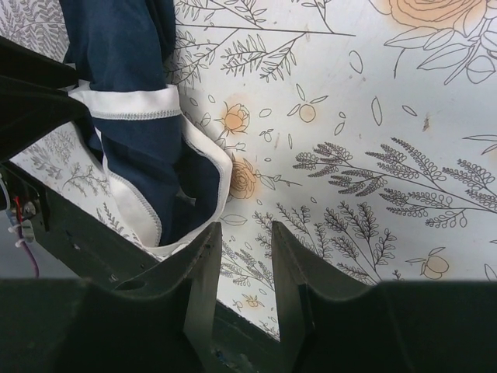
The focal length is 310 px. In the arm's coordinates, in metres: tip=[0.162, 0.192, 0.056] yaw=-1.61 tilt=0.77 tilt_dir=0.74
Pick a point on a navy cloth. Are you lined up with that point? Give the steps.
Navy cloth: at (121, 39)
Going straight down, the gripper lands at: (288, 200)
Gap right in the picture ≈ -0.090 m
Gap up in the picture ≈ 0.090 m
Picture right, in the arm's axes = (cos(yaw), sin(yaw)) = (cos(-1.61), sin(-1.61)) = (-0.039, -0.999)
Picture up, in the arm's axes = (-sin(yaw), cos(yaw)) = (0.999, -0.039)
Move = gap right * picture right + gap up * picture up = -0.090 * (-0.039, -0.999) + 0.090 * (0.999, -0.039) = (0.093, 0.086) m
Goal = tip + move = (0.162, 0.192) + (0.093, 0.086) = (0.255, 0.278) m
Length of the move = sqrt(0.093^2 + 0.086^2) = 0.127 m
Lined up (within 0.02 m)? 0.127 >= 0.02, so no
